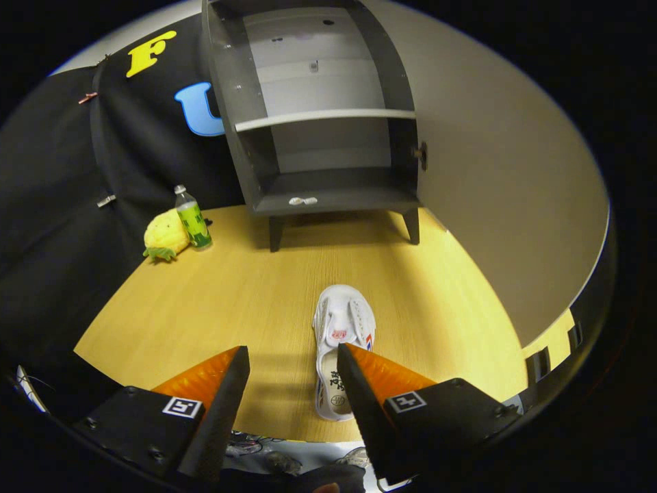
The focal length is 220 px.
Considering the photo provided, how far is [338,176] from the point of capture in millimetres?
599

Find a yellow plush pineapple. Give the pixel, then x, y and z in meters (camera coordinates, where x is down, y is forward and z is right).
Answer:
[165,235], at (-0.039, 0.497, -0.442)

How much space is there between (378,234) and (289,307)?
318mm

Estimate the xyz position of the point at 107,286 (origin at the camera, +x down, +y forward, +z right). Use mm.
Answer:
(196, 610, -965)

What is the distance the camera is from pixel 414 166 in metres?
0.43

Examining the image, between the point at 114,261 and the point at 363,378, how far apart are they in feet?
3.60

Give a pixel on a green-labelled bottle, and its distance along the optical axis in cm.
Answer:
[192, 218], 49.6 cm

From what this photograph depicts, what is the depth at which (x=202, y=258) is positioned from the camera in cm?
52.6

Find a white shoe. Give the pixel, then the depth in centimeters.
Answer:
(342, 308), 29.4 centimeters

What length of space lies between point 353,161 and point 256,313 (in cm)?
56.2

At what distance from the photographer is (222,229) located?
26.04 inches

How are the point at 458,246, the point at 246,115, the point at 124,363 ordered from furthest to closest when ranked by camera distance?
the point at 458,246 > the point at 246,115 > the point at 124,363

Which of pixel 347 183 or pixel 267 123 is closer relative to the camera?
pixel 267 123

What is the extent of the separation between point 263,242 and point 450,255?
47.4cm

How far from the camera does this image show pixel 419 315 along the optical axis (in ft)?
1.12

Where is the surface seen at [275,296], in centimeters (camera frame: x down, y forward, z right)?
(10.7, 40.2, -9.8)

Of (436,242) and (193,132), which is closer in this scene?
(436,242)

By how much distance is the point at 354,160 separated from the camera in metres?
0.65

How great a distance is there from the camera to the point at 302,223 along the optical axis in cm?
64.6

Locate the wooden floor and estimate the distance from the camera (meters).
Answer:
(232, 294), 0.408 meters

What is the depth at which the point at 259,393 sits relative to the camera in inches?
9.16

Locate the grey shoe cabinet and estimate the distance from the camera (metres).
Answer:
[319, 117], 0.317 metres
